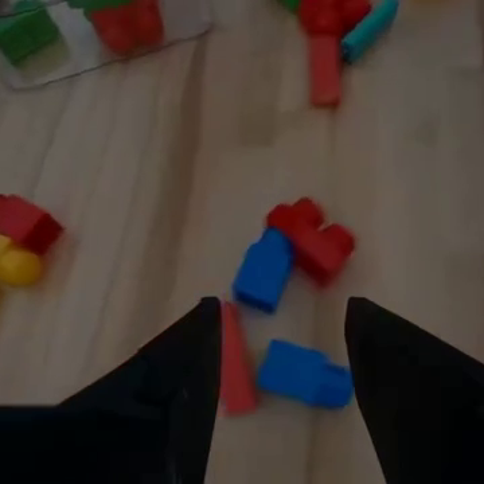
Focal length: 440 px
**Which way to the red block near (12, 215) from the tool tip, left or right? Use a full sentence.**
Horizontally, the red block near (12, 215) is offset from the gripper to the left.

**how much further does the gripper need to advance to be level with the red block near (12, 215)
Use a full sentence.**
The axial distance from the jaws to the red block near (12, 215) is 23.1 cm.

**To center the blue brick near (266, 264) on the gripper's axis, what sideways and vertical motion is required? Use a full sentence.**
The alignment correction needed for the blue brick near (266, 264) in the gripper's own frame is 0.1 cm to the right and 6.1 cm down.

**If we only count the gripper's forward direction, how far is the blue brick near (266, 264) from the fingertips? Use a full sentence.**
The approach-axis offset between the TCP and the blue brick near (266, 264) is 18.8 cm.

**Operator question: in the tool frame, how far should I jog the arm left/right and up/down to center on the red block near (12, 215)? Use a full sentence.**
To center the red block near (12, 215) on the tool axis, the gripper moves 19.8 cm to the left and 3.9 cm down.

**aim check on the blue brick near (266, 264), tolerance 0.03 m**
no

